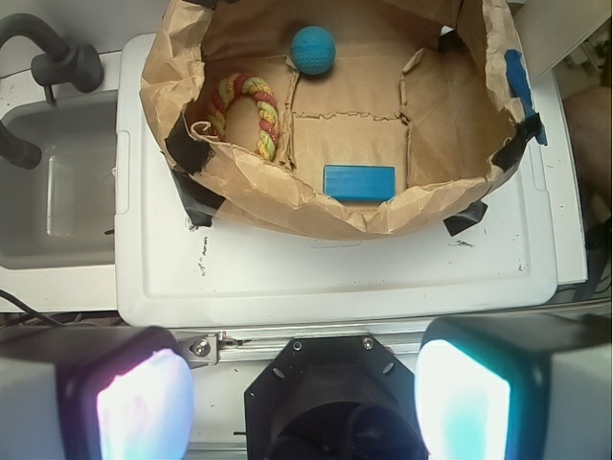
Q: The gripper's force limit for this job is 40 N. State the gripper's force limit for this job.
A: 40 N
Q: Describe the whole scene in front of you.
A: An open brown paper bag, held with pieces of dark tape, sits on a white plastic surface and contains a blue ball, a blue rectangular block and a ring of colourful twisted rope. To the left is a grey sink with a dark faucet. Parts of the gripper, with two brightly glowing ends, show along the bottom edge.
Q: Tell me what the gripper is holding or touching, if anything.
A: Nothing
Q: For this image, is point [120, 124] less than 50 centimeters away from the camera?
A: yes
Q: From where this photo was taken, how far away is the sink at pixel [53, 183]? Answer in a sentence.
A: The sink at pixel [53, 183] sits about 34.3 centimeters away.
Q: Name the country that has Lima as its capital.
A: Lima is the capital of Peru.
